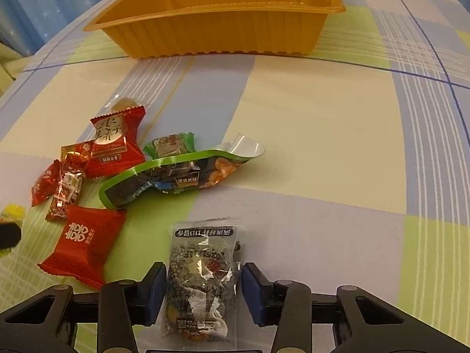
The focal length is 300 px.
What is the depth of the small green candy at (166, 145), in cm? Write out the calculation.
Actual size ≈ 4.3 cm
Endpoints: (142, 150), (194, 141)
Size in pixels = √((194 − 142)² + (150 − 141)²) = 53 px
Distance = focal length × actual size / size in pixels = 300 × 4.3 / 53 = 24.3 cm
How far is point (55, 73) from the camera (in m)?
0.385
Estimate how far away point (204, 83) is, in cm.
28.1
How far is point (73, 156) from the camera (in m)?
0.240
